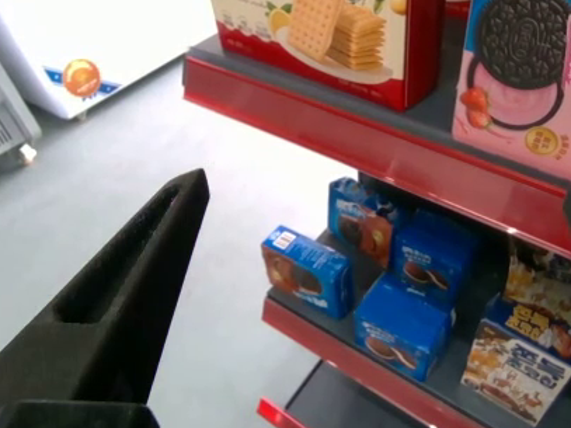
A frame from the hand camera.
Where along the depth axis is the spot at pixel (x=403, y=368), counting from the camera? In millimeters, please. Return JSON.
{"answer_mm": 583}
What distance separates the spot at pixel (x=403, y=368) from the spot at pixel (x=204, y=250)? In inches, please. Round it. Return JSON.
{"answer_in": 37}
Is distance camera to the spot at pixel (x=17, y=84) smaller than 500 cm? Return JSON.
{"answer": true}
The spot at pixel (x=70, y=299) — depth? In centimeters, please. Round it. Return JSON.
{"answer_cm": 9}
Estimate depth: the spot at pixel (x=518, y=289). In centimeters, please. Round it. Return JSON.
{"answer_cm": 59}
